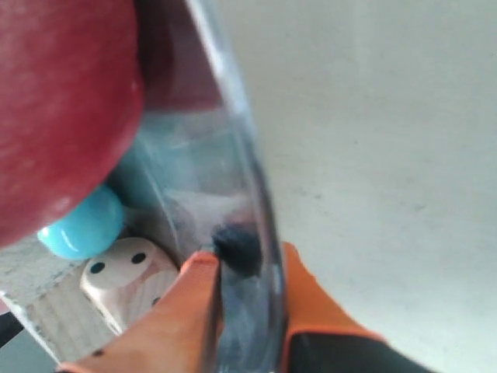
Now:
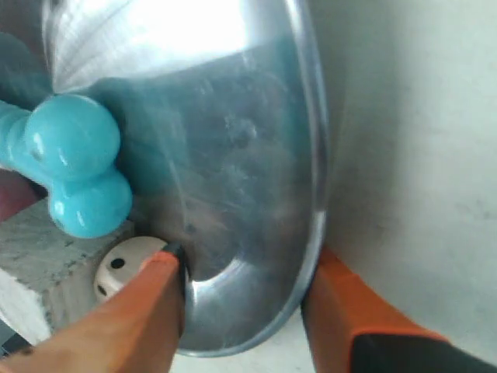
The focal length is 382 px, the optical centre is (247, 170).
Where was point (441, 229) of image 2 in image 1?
[293, 208]
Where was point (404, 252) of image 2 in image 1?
[282, 223]
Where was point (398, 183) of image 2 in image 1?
[270, 185]
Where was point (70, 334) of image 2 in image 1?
on the gripper
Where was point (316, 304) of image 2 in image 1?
on the gripper
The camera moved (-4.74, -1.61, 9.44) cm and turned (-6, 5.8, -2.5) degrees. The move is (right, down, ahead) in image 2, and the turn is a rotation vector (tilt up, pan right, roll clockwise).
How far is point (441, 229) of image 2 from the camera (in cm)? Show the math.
Same point in image 1: (293, 208)
Lens distortion: small
Without the rotation = (293, 208) rotated by (6, -5.8, 2.5) degrees = (253, 169)
Parallax in x = 253 - 441 = -188 px
Pixels from centre = 253 - 247 = 6 px
Depth = (focal length * move right - pixels from centre * move ahead) / parallax = (382 * (-4.74) - 6 * 9.44) / (-188) = (-1810.68 - 56.64) / (-188) = -1867.32 / (-188) = 9.9 cm
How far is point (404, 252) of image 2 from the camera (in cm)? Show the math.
Same point in image 1: (282, 223)
Lens distortion: small
Without the rotation = (282, 223) rotated by (6, -5.8, 2.5) degrees = (242, 183)
Parallax in x = 242 - 404 = -162 px
Pixels from centre = 242 - 247 = -5 px
Depth = (focal length * move right - pixels from centre * move ahead) / parallax = (382 * (-4.74) - (-5) * 9.44) / (-162) = (-1810.68 - (-47.2)) / (-162) = -1763.48 / (-162) = 10.9 cm
